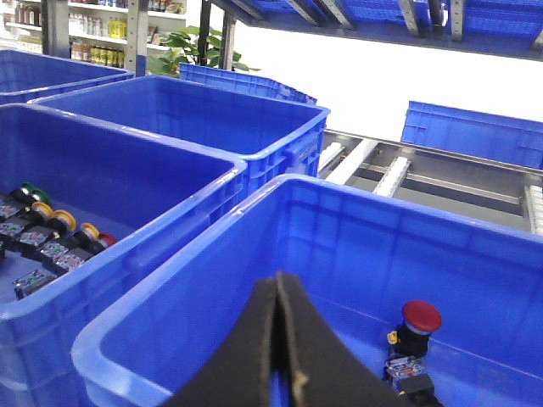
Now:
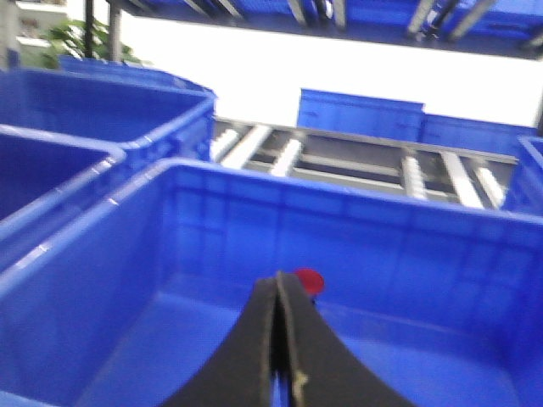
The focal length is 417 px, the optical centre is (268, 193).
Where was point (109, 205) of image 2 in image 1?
[237, 216]
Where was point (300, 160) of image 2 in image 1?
[408, 179]
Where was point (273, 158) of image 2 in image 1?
[379, 175]
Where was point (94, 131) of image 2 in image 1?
[210, 136]
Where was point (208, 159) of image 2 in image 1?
[316, 173]
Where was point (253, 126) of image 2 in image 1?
[357, 139]
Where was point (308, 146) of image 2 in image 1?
[416, 164]
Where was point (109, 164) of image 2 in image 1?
[233, 174]
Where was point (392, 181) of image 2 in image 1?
[512, 211]
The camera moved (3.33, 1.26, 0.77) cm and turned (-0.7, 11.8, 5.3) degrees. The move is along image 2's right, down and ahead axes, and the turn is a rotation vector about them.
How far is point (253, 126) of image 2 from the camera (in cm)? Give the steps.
Match in image 1: (357, 139)
Lens distortion: small
Corrected for the turn = (357, 139) rotated by (0.7, -11.8, -5.3) degrees = (265, 131)
Shift in x = 265 - 253 = 12 px
Pixels from centre = 265 - 268 = -3 px
Depth = (focal length · move right - pixels from centre · move ahead) / shift = (417 · 3.33 - (-3) · 0.77) / 12 = (1388.61 - (-2.31)) / 12 = 1390.92 / 12 = 115.9 cm
